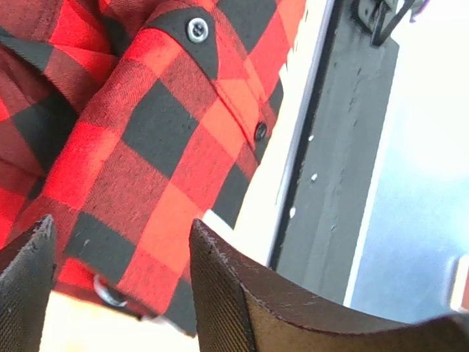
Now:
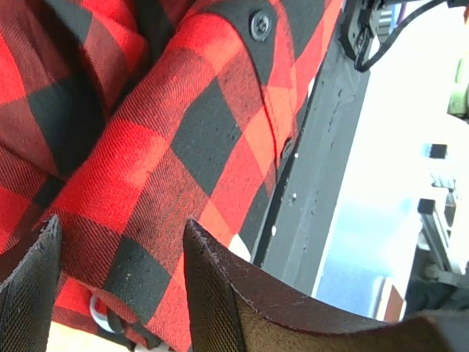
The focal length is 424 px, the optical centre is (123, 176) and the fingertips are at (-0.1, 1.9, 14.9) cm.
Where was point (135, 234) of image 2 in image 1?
[91, 210]
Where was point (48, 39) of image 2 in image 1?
[25, 71]
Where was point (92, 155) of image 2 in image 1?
[61, 154]
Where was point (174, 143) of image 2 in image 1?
[124, 136]
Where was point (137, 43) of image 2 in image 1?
[104, 61]
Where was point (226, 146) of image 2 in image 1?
[182, 135]
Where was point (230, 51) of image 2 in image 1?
[170, 56]
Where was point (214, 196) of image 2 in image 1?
[175, 178]
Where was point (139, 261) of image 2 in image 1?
[97, 230]
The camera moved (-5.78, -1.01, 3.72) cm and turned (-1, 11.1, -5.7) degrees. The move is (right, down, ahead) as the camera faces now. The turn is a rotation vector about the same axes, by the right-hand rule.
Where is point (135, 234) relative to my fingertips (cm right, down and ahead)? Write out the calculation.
Same point in image 1: (91, 210)
Lens distortion: small
With the camera's turn undone = (91, 210) rotated by (1, -11.1, 5.7) degrees = (3, 196)
Shift in x = 3 - 135 = -132 px
Pixels from centre = 3 - 123 = -120 px
Depth = (focal length * move right - pixels from centre * move ahead) / shift = (424 * (-5.78) - (-120) * 3.72) / (-132) = (-2450.72 - (-446.4)) / (-132) = -2004.32 / (-132) = 15.2 cm
Right of the camera = (x - centre x) * depth / focal length = (135 - 123) * 15.2 / 424 = 0.4 cm
Down from the camera = (y - centre y) * depth / focal length = (234 - 176) * 15.2 / 424 = 2.1 cm
From the fingertips = (right, down, depth) - fingertips = (0.4, 2.1, 15.2) - (-0.1, 1.9, 14.9) = (0.5, 0.2, 0.3) cm
Between the fingers? yes
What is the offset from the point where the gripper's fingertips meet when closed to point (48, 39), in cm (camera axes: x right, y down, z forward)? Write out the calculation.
Same point in image 1: (25, 71)
Lens distortion: small
With the camera's turn undone = (25, 71) rotated by (1, -11.1, 5.7) degrees = (-55, 42)
Shift in x = -55 - 48 = -103 px
Pixels from centre = -55 - 123 = -178 px
Depth = (focal length * move right - pixels from centre * move ahead) / shift = (424 * (-5.78) - (-178) * 3.72) / (-103) = (-2450.72 - (-662.16)) / (-103) = -1788.56 / (-103) = 17.4 cm
Right of the camera = (x - centre x) * depth / focal length = (48 - 123) * 17.4 / 424 = -3.1 cm
Down from the camera = (y - centre y) * depth / focal length = (39 - 176) * 17.4 / 424 = -5.6 cm
From the fingertips = (right, down, depth) - fingertips = (-3.1, -5.6, 17.4) - (-0.1, 1.9, 14.9) = (-3.0, -7.5, 2.5) cm
Between the fingers? no
